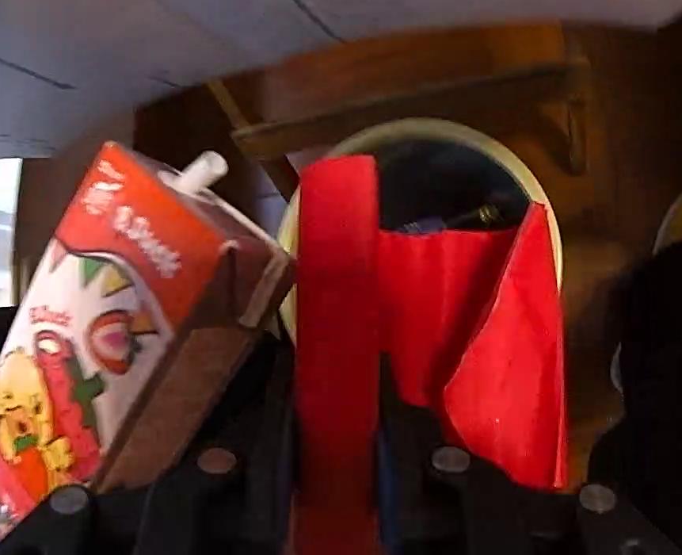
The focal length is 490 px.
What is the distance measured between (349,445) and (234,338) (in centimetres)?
3.7

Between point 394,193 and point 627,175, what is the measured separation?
1.015ft

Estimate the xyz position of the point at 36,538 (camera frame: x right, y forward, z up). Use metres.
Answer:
(-0.045, 0.055, -0.041)

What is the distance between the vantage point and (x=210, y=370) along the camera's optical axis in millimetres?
109

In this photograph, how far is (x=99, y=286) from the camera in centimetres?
10.2

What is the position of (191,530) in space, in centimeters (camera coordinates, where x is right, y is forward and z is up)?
(-2.2, 6.3, -3.8)

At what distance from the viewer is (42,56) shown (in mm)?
141

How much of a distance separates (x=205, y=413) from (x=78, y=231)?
0.183ft

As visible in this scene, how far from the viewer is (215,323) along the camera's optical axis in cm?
10.1

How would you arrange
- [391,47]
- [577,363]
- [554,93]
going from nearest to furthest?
[554,93] < [577,363] < [391,47]

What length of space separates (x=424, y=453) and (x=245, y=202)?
27.38 inches

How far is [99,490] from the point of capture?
9.8 centimetres

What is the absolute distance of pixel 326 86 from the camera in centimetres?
70.2

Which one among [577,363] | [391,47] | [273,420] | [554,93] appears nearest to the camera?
[273,420]

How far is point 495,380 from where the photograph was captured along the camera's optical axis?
107 mm

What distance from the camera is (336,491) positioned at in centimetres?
9.6

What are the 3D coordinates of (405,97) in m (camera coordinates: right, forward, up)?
(0.069, 0.480, 0.188)

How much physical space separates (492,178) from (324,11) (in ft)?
1.010

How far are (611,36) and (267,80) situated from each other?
0.542m

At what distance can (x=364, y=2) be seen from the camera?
13.4 cm

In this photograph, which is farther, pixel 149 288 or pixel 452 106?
pixel 452 106

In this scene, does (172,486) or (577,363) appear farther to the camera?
(577,363)

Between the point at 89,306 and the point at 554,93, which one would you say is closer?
the point at 89,306
